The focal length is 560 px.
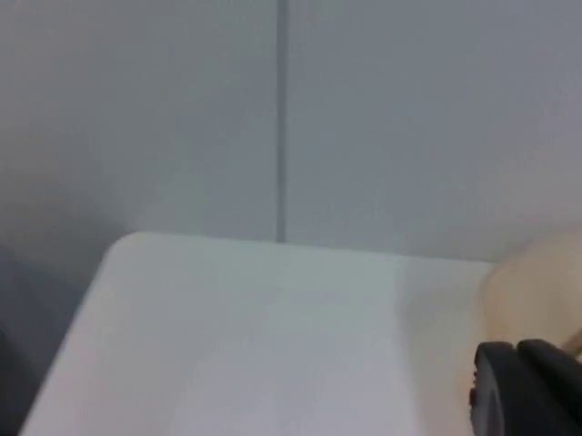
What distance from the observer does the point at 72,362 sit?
597 mm

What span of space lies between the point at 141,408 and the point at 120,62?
0.34 metres

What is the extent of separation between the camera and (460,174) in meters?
0.59

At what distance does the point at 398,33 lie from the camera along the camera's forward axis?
18.93 inches

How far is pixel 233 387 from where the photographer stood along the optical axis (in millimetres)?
580

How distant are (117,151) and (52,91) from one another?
9.0 cm

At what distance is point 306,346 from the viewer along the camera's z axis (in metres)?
0.61

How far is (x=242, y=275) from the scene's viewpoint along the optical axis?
2.242 feet

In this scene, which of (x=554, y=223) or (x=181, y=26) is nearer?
(x=181, y=26)

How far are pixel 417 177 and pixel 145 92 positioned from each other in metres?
0.30

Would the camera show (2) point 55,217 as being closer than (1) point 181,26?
No

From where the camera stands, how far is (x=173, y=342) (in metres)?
0.61

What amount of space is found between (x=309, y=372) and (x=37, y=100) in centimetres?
40.0

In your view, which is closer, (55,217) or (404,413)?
(404,413)

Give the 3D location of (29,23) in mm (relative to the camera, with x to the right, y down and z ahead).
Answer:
(-241, -187, 513)

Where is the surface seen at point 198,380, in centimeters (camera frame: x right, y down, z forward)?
(-10.0, 15.9, 58.5)

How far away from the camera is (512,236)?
66.1cm
